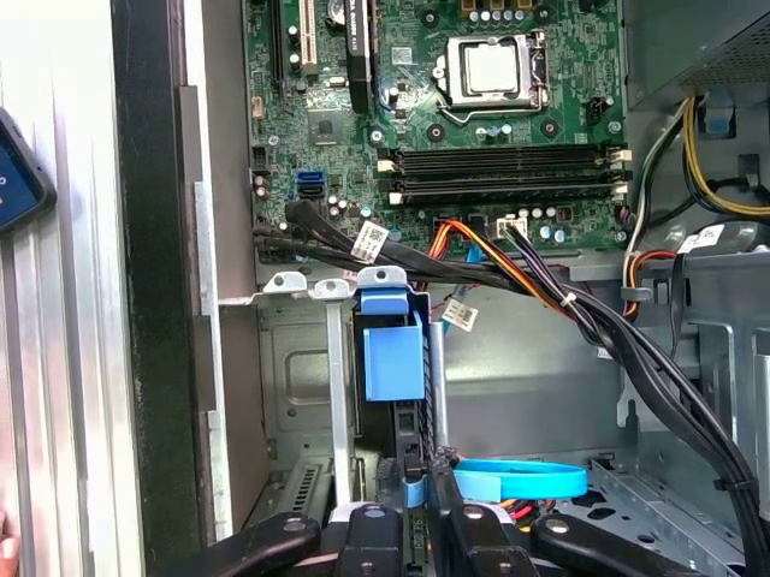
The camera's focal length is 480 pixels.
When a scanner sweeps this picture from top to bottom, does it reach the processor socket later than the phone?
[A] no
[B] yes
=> A
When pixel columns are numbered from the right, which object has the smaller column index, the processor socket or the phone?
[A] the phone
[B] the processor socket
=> B
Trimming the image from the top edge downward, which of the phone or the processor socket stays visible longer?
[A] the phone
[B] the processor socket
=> A
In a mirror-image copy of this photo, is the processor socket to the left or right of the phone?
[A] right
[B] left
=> B
